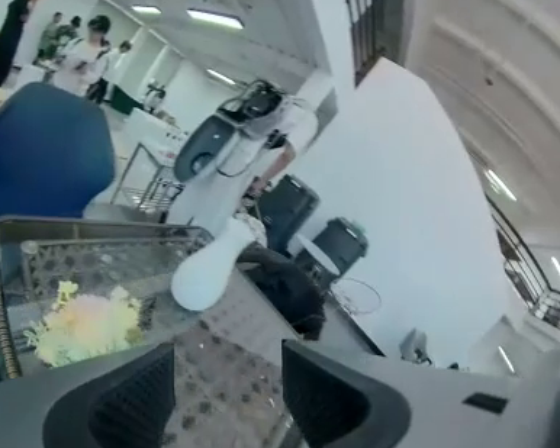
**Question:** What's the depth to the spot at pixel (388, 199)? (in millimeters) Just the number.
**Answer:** 3269

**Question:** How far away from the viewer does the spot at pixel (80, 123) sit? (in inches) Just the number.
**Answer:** 18.6

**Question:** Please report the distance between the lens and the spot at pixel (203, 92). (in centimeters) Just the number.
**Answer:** 558.1

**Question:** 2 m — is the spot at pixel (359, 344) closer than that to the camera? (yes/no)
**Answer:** no

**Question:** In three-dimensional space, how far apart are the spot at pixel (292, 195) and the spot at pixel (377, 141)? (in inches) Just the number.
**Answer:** 66.4

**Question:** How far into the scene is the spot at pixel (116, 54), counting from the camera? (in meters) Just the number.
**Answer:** 2.967

